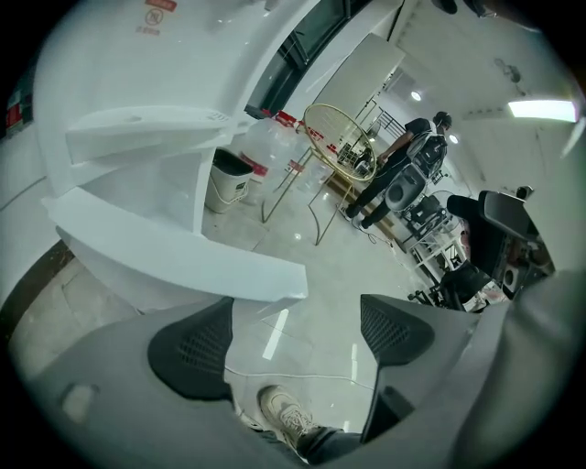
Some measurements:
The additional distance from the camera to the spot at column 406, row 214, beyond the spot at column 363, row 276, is 2578 millimeters.
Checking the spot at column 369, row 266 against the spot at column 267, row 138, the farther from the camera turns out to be the spot at column 369, row 266.
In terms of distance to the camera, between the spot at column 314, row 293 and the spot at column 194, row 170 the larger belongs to the spot at column 314, row 293.
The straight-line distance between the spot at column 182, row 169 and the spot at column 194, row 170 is 42 millimeters.
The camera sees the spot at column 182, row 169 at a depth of 271 millimeters.
